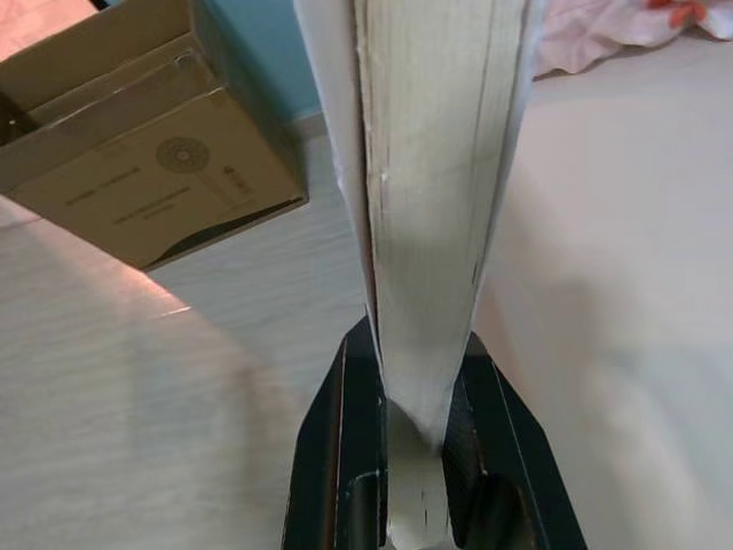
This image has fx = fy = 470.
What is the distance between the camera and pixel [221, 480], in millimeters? approx. 833 millimeters
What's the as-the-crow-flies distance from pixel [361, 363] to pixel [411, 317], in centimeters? approx. 1.7 centimeters
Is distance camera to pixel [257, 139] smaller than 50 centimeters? no
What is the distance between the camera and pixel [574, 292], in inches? approx. 13.2 inches
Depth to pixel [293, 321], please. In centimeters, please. approx. 91.2 centimeters
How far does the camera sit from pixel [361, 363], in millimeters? approx. 76 millimeters
